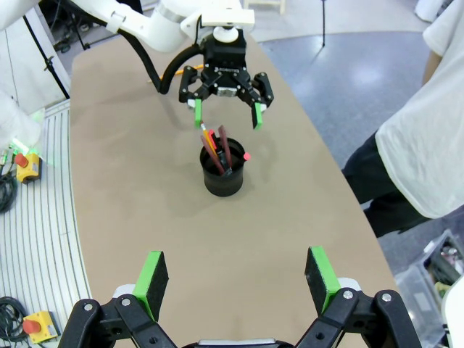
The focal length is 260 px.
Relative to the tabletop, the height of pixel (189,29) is 25.3 centimeters.
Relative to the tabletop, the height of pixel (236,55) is 24.3 centimeters.
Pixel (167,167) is 0.0 centimeters above the tabletop.
